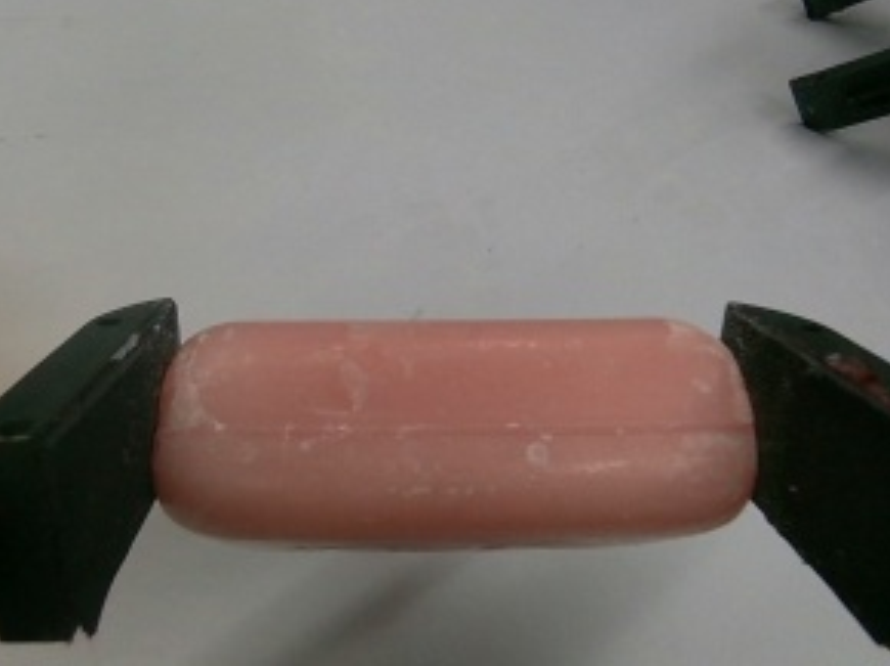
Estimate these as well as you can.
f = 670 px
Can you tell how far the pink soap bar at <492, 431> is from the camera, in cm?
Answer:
roughly 7.8 centimeters
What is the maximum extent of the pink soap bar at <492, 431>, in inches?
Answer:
roughly 2.8 inches
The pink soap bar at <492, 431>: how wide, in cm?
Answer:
roughly 2.7 centimeters
